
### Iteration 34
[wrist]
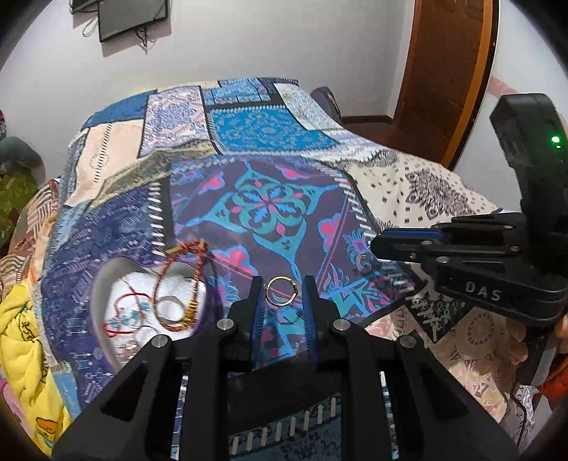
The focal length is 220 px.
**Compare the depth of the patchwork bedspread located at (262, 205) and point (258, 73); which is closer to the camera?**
patchwork bedspread located at (262, 205)

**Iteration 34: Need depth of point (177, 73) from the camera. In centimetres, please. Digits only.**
90.8


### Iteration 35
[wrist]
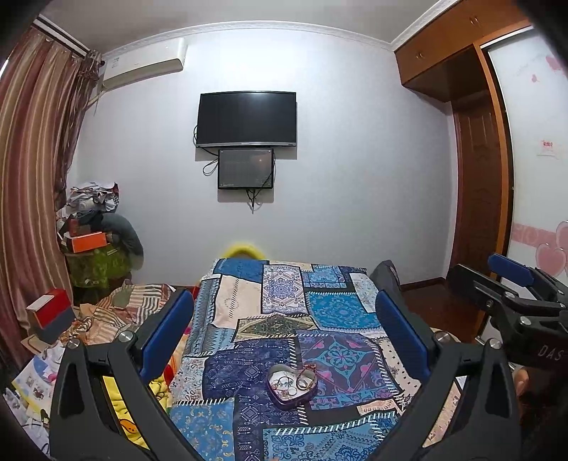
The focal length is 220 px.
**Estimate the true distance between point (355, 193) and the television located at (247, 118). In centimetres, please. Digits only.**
100.9

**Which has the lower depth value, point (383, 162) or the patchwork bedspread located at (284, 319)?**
patchwork bedspread located at (284, 319)

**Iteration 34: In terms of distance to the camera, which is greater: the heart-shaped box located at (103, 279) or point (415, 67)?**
point (415, 67)

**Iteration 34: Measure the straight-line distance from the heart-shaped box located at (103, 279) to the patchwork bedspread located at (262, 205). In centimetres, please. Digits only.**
15.8

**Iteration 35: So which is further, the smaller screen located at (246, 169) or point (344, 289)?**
smaller screen located at (246, 169)

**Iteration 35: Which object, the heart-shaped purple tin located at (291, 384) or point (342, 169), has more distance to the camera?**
point (342, 169)

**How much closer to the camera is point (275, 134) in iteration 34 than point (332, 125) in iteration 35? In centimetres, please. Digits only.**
110.0

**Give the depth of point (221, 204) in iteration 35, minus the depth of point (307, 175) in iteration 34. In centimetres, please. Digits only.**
131.9

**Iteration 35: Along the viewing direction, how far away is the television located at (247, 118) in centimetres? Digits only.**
141.4

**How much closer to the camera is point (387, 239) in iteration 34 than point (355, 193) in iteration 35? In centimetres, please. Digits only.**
152.3

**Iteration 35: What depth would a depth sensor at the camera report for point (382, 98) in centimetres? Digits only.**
155.8

